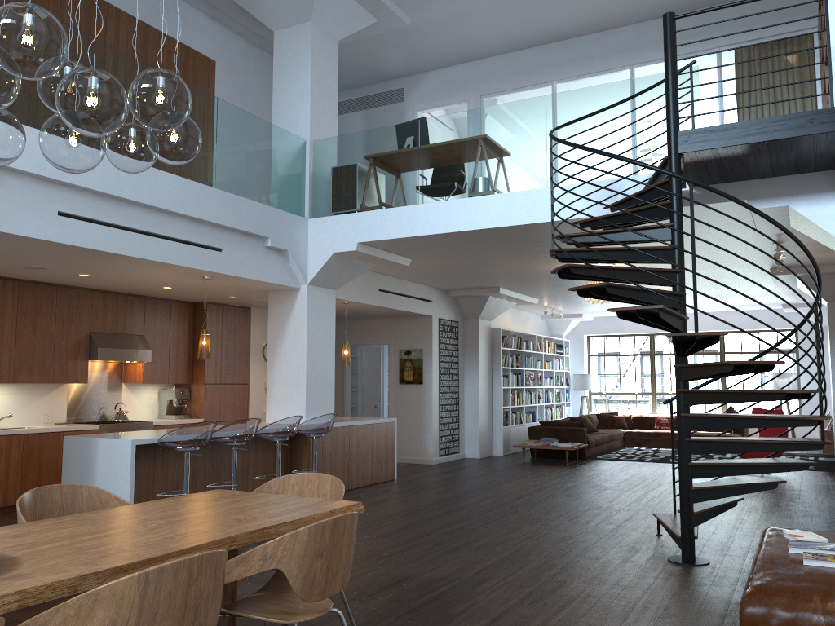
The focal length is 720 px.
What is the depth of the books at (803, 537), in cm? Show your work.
Opposite edges: (783, 535), (828, 539)
Actual size ≈ 25.4 cm
Apparent size = √((828 − 783)² + (539 − 535)²) = 45 px
Depth = focal length × actual size ÷ apparent size = 720 × 25.4 ÷ 45 = 406.4 cm
